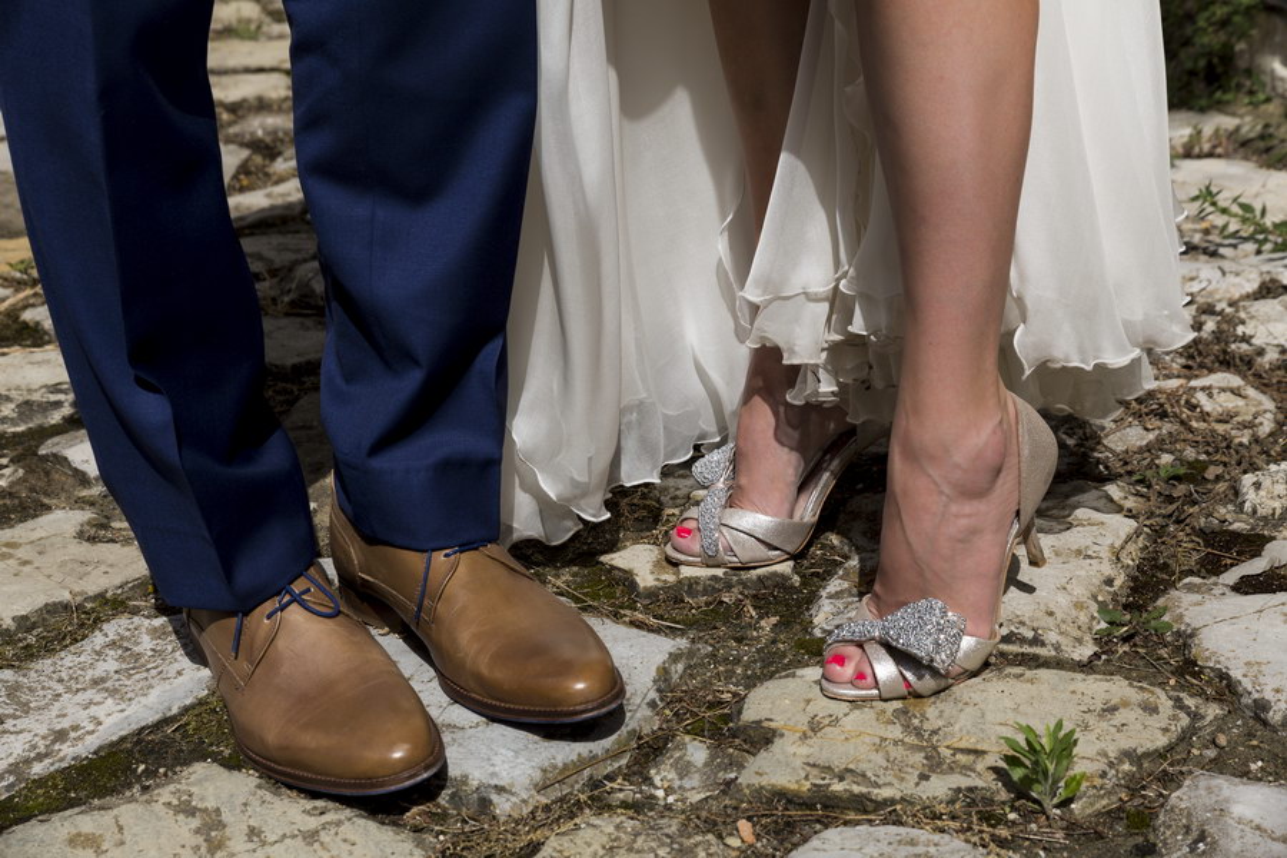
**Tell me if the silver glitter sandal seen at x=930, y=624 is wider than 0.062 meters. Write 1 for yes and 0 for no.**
1

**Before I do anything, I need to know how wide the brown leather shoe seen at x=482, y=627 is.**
Just about 0.09 meters.

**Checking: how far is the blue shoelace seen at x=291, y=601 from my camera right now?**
Looks like 1.24 meters.

